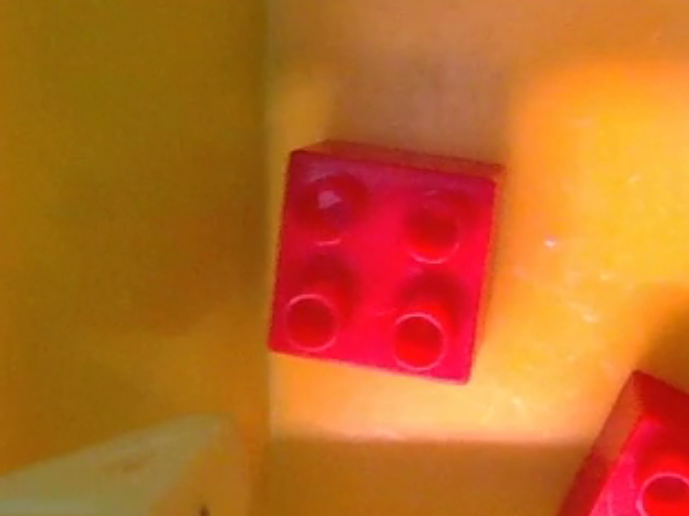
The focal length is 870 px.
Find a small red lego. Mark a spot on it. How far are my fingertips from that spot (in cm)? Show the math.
Where the fingertips would meet: pixel (483, 459), depth ≈ 9.3 cm
Small red lego: pixel (386, 229), depth ≈ 12.8 cm
Ahead = object depth - fingertip depth = 12.8 - 9.3 = 3.5 cm
Right of the fingertips ≈ -1.4 cm
Down from the fingertips ≈ -2.1 cm
Straight-line distance = √(ahead² + right² + down²) = √(3.5² + (-1.4)² + (-2.1)²) = 4.3 cm
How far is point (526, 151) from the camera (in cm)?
14.5
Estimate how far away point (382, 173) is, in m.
0.128
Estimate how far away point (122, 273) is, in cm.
10.6
